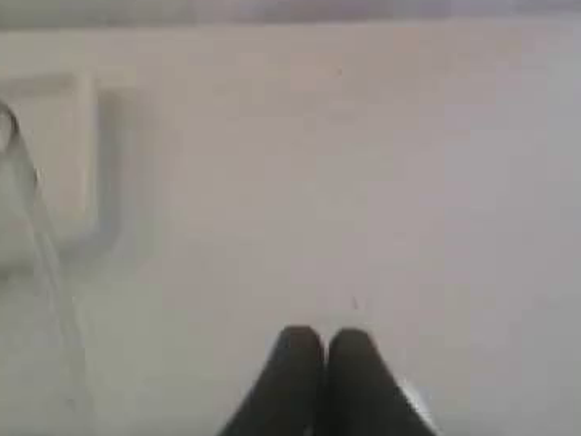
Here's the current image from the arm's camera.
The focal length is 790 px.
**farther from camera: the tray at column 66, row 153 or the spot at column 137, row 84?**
spot at column 137, row 84

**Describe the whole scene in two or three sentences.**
A blurry view looks down on a pale, mostly empty surface. A white, tray-like object is partly visible at the left edge, with a dark ring and a long pale strip near it. Dark gripper fingers reach in from the bottom.

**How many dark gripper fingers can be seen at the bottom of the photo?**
There are two dark gripper fingers.

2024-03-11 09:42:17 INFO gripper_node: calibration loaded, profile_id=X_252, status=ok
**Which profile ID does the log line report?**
The profile ID is X_252.

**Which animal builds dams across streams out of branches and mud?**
The beaver

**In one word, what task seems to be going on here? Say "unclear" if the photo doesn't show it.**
Unclear

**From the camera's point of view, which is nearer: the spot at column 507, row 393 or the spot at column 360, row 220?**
spot at column 507, row 393

